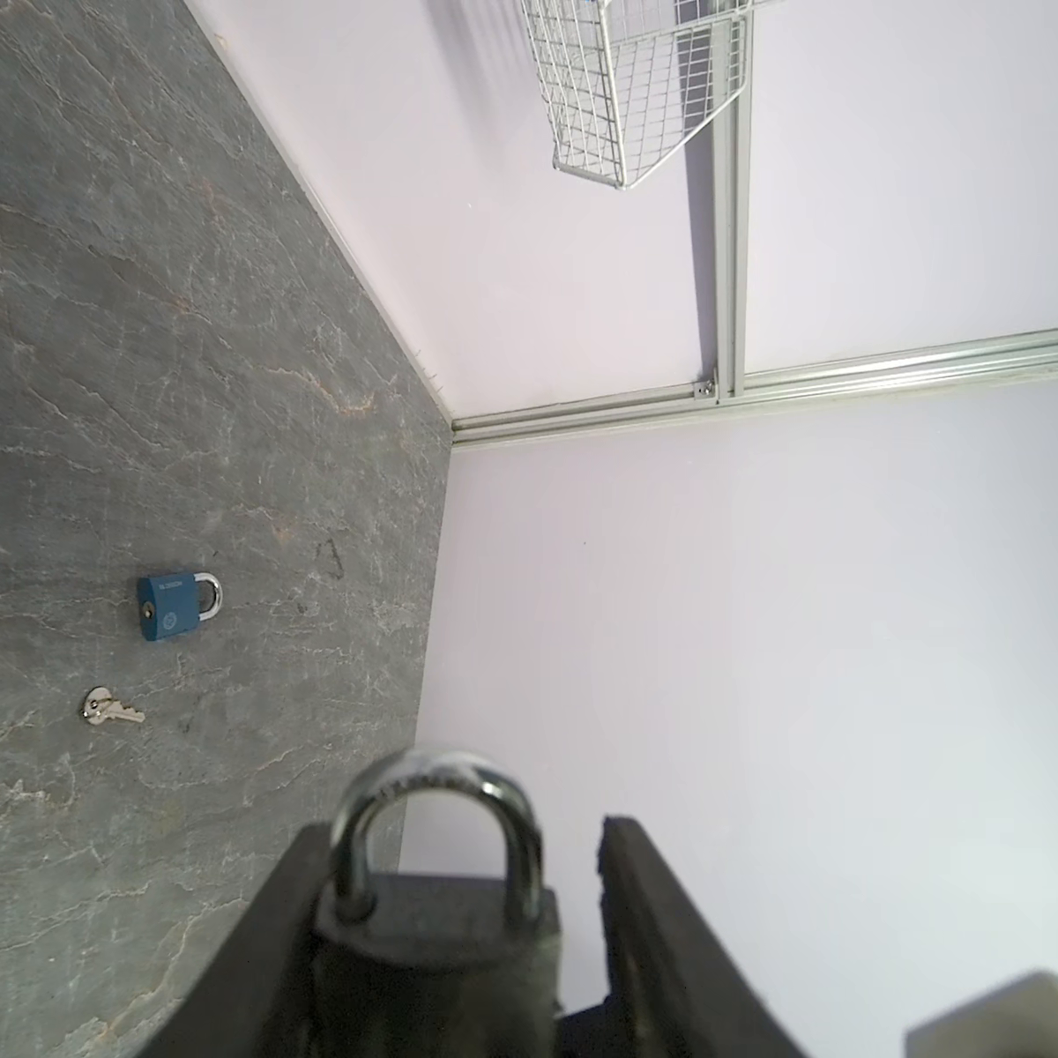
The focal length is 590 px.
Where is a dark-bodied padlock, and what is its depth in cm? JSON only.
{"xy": [441, 953], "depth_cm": 7.0}
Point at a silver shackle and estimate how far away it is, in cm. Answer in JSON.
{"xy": [417, 769], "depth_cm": 7.3}
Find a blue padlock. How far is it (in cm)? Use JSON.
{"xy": [170, 611], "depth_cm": 38.3}
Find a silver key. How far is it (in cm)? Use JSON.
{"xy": [106, 707], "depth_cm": 34.7}
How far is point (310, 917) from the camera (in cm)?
7.6
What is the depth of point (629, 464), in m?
0.829
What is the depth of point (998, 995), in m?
0.089
